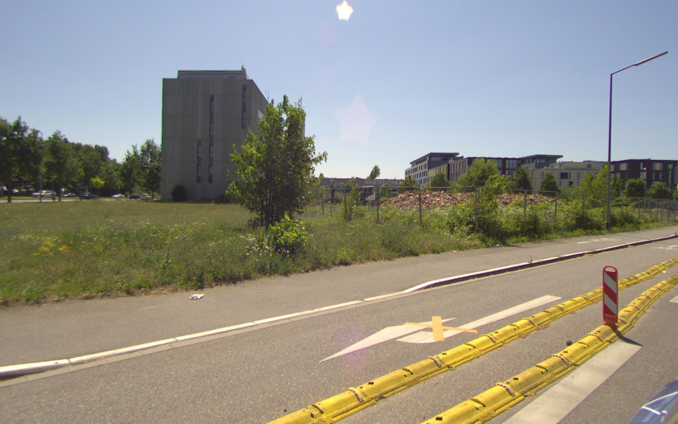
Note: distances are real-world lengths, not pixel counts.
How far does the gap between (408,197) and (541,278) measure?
1249 inches

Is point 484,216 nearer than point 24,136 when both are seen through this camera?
Yes

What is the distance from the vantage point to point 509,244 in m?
14.2

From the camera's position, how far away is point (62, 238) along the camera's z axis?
10.6 meters

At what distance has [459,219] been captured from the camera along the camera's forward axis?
1535 cm

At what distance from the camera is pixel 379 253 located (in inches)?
405

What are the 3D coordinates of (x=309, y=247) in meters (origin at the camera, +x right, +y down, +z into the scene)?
(-0.65, 0.75, 9.09)

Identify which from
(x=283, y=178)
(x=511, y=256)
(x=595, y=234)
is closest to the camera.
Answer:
(x=511, y=256)

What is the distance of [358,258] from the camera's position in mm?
9805

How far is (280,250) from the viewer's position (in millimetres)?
8940

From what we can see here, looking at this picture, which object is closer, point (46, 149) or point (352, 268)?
point (352, 268)

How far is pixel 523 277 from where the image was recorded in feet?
28.2

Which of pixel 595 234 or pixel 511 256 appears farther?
pixel 595 234

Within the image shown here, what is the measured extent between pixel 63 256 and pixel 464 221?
1215 centimetres

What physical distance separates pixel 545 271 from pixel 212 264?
718 cm

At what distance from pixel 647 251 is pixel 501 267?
814 centimetres

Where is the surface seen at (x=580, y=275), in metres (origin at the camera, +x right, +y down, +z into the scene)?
(5.20, 1.30, 9.13)

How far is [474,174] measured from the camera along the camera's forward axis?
71.0 m

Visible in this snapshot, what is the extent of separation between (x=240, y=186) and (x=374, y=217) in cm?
737

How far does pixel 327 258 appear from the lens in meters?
9.04

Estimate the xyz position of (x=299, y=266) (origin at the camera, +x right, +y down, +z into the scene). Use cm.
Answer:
(-81, 107, 846)

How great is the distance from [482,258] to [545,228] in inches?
365

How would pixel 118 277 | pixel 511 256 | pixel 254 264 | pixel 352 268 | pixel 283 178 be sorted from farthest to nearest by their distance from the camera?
pixel 283 178 > pixel 511 256 > pixel 352 268 > pixel 254 264 > pixel 118 277
